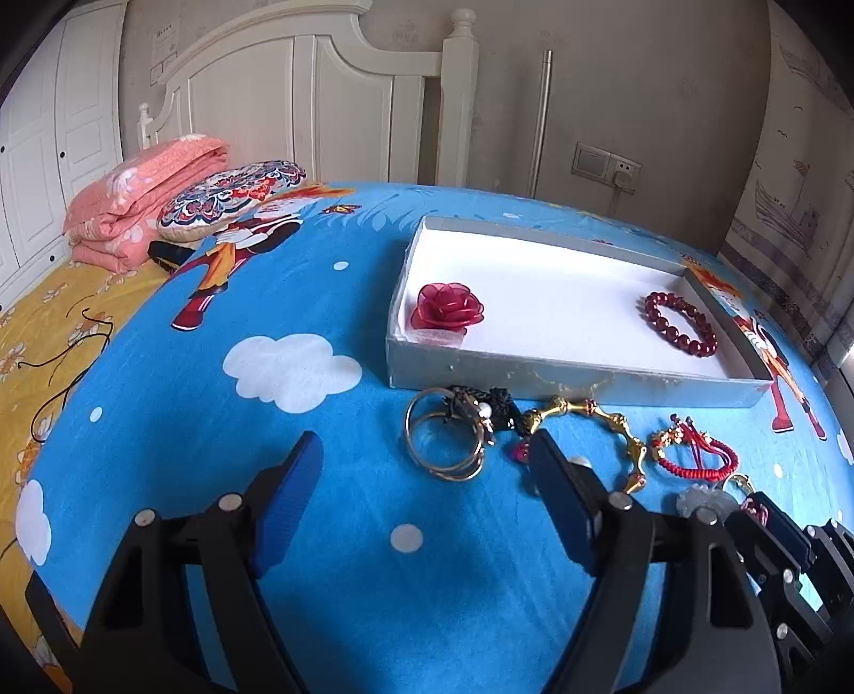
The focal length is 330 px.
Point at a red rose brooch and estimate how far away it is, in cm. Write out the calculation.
Position in the image: (446, 307)
Edges: (417, 304), (482, 311)
Size in the image = √((482 - 417)² + (311 - 304)²) = 65 px
Actual size ≈ 4.0 cm
Depth = focal length × actual size / size in the image = 330 × 4.0 / 65 = 20.3 cm
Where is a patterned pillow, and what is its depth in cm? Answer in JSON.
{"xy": [227, 194], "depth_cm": 51.2}
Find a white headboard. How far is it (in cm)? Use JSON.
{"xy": [298, 107], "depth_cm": 70.6}
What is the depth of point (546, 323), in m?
0.219
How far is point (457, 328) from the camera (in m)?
0.192
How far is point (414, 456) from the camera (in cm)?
14.2
